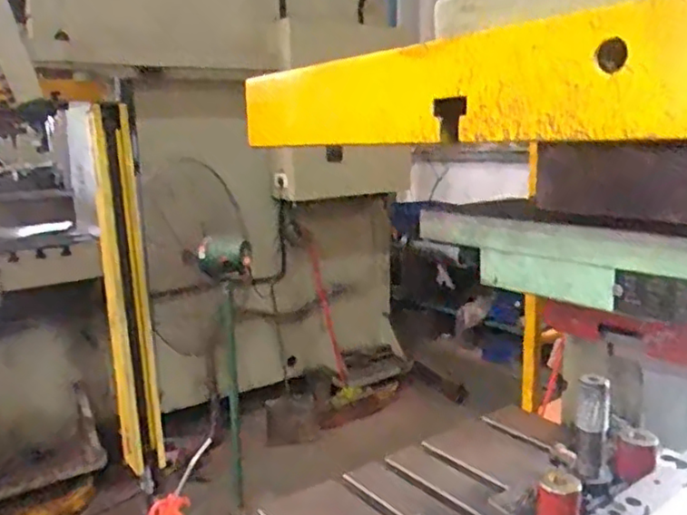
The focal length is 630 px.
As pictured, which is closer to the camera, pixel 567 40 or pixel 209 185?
pixel 567 40

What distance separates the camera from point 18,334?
7.807 feet

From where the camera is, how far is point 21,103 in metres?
2.152

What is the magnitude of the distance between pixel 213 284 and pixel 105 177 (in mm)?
1453

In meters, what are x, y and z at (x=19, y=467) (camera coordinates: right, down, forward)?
(-1.230, 0.798, 2.366)

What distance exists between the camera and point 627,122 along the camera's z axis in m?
0.428

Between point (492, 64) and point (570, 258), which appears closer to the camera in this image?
point (492, 64)

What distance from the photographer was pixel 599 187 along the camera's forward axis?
2.174 feet

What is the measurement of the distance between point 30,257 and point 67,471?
2.902 ft

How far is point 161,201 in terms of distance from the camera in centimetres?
238.0

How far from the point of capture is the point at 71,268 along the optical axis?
2440 mm

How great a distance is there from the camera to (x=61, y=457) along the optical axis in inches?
98.75

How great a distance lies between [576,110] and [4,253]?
2.269m

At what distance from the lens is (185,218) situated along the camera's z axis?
246.6 centimetres

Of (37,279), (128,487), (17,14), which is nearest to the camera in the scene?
(17,14)

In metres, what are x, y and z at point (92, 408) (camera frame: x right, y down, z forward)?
(-1.072, 0.645, 2.664)

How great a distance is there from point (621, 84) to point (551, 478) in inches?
20.91

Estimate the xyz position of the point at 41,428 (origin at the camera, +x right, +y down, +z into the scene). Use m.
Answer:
(-1.196, 0.677, 2.467)

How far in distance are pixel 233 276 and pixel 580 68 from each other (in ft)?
6.357

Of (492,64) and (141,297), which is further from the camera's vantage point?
(141,297)

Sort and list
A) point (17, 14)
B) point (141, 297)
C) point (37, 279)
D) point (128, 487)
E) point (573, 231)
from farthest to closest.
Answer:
point (128, 487), point (37, 279), point (17, 14), point (141, 297), point (573, 231)

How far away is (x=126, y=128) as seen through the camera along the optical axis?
0.891m

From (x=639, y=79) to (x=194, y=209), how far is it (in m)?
2.227
